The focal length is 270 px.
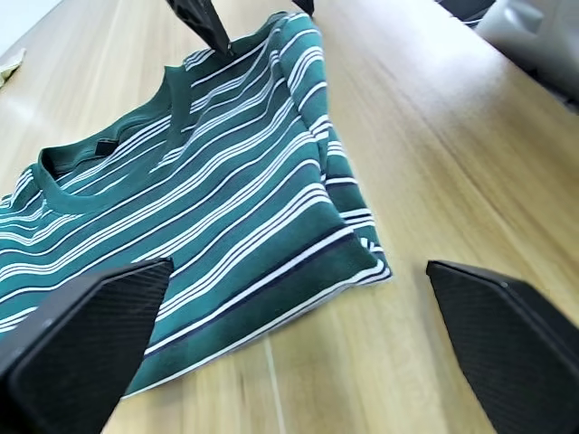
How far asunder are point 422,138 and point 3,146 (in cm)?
51.5

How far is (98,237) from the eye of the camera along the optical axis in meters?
0.185

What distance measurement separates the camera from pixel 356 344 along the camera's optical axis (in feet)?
0.329

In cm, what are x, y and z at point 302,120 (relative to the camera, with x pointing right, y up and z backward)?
(0.5, 6.1, -14.4)

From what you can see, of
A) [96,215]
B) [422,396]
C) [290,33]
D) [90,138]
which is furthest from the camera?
[90,138]

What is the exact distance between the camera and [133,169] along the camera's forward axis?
205 millimetres

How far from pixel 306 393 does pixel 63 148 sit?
28.5cm

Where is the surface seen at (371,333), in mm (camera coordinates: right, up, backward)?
(28, -36, -100)

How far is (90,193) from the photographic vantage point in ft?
0.699

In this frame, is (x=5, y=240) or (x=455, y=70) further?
(x=5, y=240)

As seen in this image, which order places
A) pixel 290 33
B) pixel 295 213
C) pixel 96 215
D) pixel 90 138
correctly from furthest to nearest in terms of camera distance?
1. pixel 90 138
2. pixel 96 215
3. pixel 290 33
4. pixel 295 213

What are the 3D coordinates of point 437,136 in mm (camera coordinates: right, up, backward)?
(64, 44, -123)

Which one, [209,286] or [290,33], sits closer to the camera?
[209,286]

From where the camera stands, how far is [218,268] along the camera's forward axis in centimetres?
13.2

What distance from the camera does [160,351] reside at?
0.127 meters

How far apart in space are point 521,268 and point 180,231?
0.157 metres

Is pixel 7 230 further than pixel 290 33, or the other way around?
pixel 7 230

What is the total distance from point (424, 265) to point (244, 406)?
0.088m

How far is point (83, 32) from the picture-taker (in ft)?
1.466

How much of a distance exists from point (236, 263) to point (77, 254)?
0.135 metres

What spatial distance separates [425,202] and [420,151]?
0.086 ft

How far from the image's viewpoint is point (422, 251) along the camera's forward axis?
0.105m

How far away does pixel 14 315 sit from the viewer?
177mm
